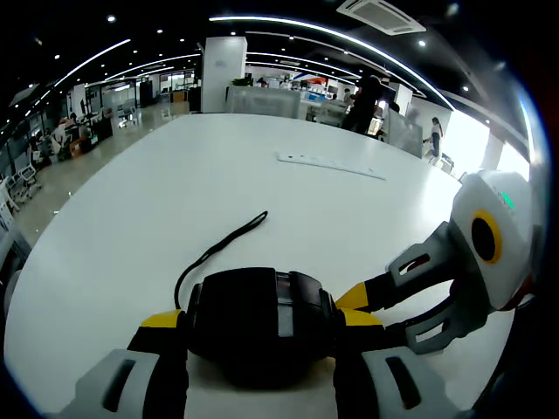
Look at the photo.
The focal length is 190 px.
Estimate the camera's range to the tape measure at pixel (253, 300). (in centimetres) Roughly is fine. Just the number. 7
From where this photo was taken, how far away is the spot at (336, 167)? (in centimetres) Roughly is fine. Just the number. 40
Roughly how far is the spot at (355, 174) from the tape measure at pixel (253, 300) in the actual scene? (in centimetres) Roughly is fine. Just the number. 41
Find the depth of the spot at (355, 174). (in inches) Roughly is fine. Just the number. 15
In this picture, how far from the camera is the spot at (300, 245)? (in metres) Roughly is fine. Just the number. 0.21
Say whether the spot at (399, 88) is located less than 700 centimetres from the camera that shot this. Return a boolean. true
